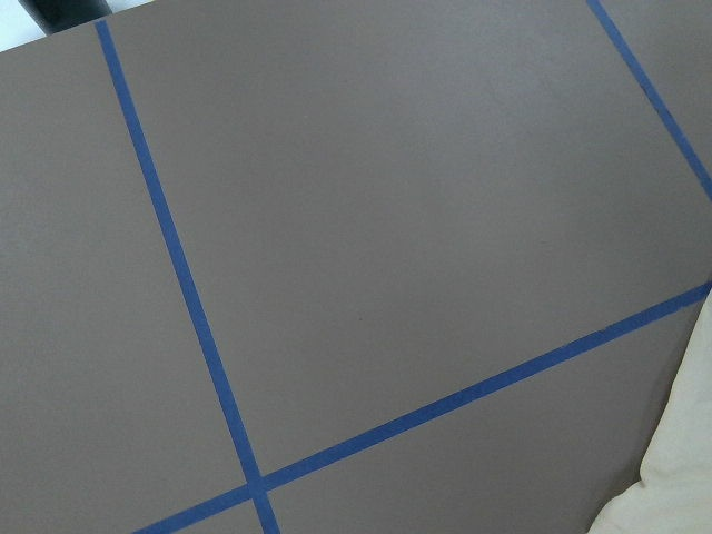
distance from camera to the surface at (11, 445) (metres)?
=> 0.351 metres.
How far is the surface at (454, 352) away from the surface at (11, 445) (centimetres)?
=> 31.2 centimetres.
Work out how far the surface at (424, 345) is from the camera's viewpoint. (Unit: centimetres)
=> 37.2 centimetres.
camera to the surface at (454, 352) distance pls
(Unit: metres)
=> 0.371 metres.
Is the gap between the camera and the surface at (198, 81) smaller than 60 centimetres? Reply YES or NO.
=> YES.
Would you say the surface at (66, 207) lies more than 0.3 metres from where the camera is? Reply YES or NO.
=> YES.
